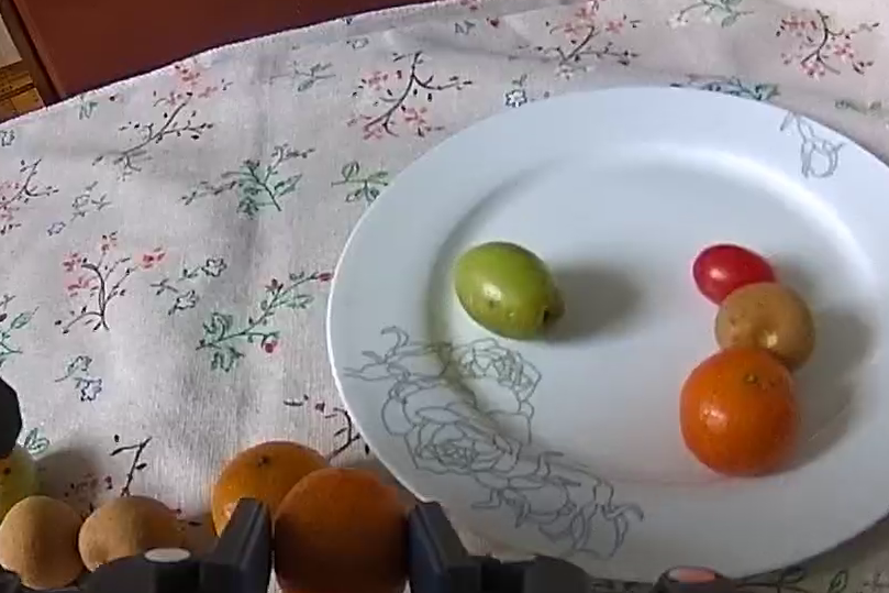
Q1. If the arm picks up objects in order from the left of the image to the right, which does it grab first, the small orange at [739, 410] or the green fruit at [506, 289]?
A1. the green fruit

Q2. To centre the brown longan at [766, 326] in the shot, which way should the camera pan, left or right?
A2. right

Q3. Does a leftward nudge carry the small orange at [739, 410] away from the centre or toward the centre of the image?
A3. toward the centre

Q4. If a finger tracing straight across the picture must touch the brown longan at [766, 326] before the green fruit at [506, 289], does it start from the left or right?
A4. right

